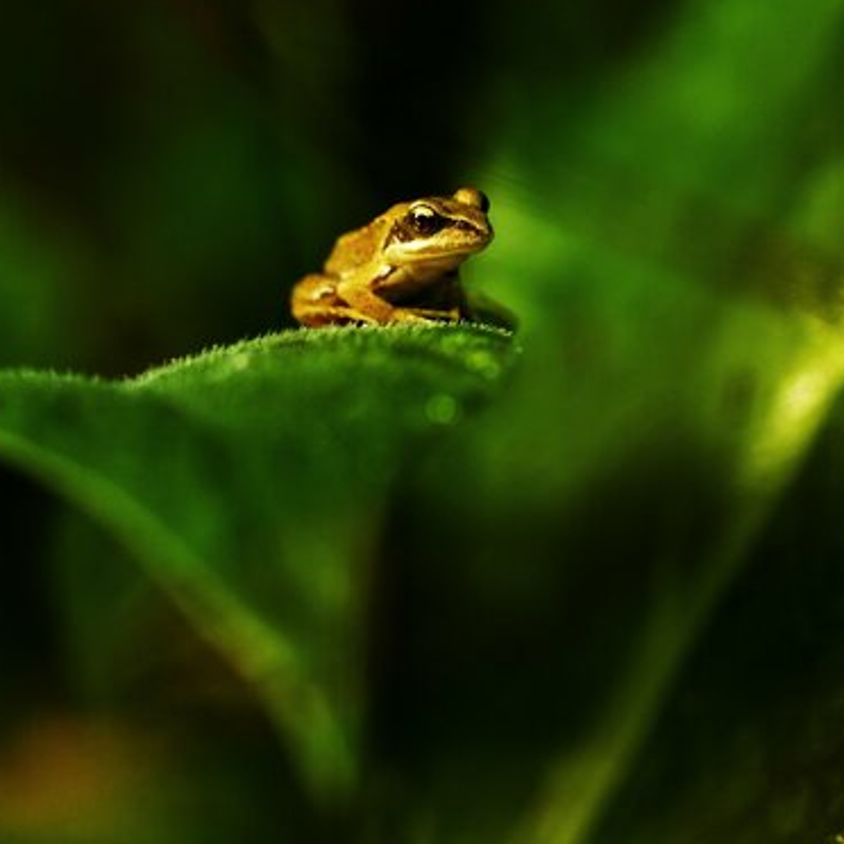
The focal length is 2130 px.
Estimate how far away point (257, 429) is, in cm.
13.8
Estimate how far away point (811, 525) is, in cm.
16.7
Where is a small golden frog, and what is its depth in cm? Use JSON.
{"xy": [400, 266], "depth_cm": 19.8}
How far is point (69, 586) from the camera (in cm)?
19.5
